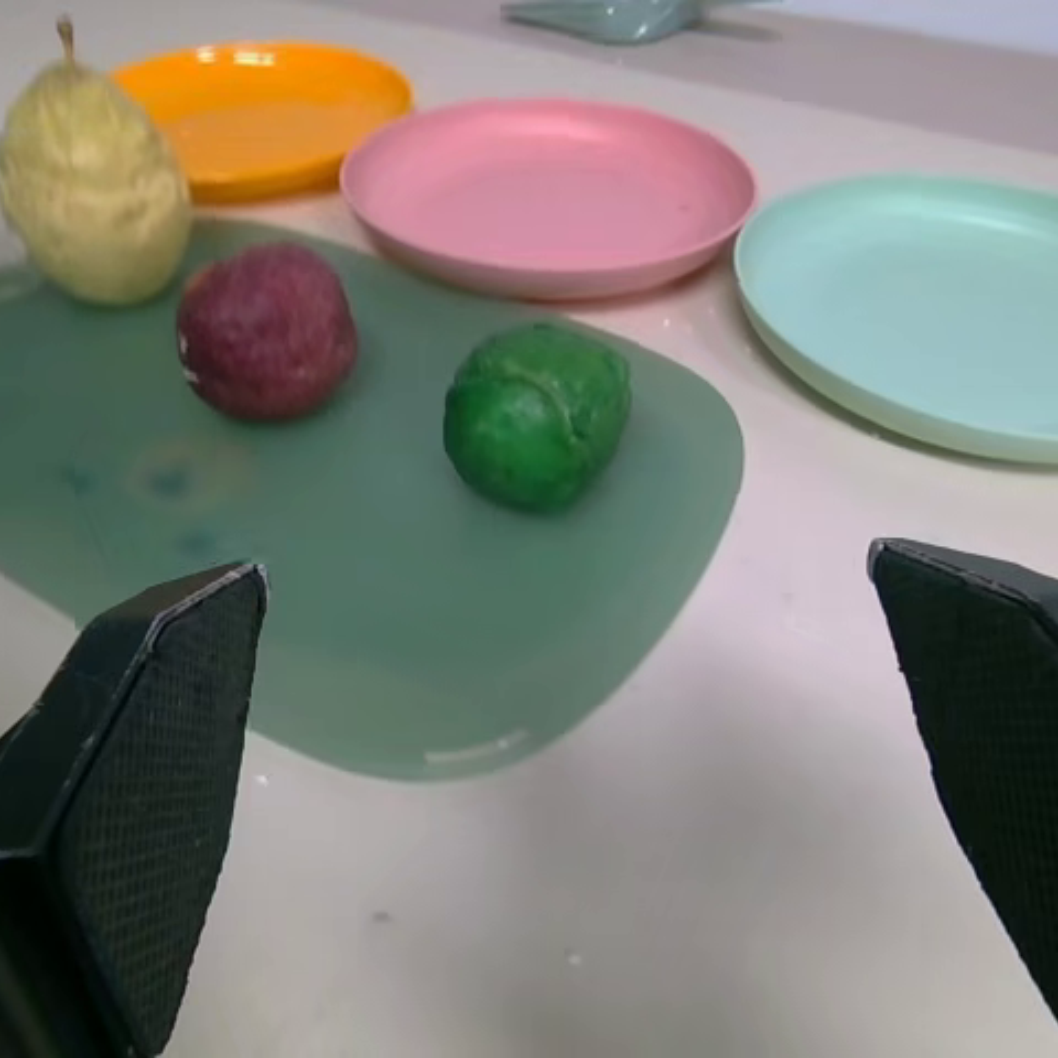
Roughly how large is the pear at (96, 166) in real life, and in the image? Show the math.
Physical size ≈ 6.4 cm
Edges: (17, 233), (151, 121)
Size in the image = √((151 - 17)² + (233 - 121)²) = 175 px
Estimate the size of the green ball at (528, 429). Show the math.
Physical size ≈ 5.3 cm
Edges: (502, 503), (565, 329)
Size in the image = √((565 - 502)² + (503 - 329)²) = 185 px
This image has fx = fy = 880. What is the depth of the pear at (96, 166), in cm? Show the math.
Distance = focal length · physical size / size in the image = 880 · 6.4 / 175 = 32.2 cm
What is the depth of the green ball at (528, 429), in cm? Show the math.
Distance = focal length · physical size / size in the image = 880 · 5.3 / 185 = 25.2 cm
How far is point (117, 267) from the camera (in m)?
0.323
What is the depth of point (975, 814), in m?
0.080
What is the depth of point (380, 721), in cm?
21.9
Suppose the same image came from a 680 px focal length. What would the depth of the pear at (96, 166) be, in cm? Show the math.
Distance = focal length · physical size / size in the image = 680 · 6.4 / 175 = 24.9 cm
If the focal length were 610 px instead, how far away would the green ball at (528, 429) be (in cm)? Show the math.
Distance = focal length · physical size / size in the image = 610 · 5.3 / 185 = 17.5 cm
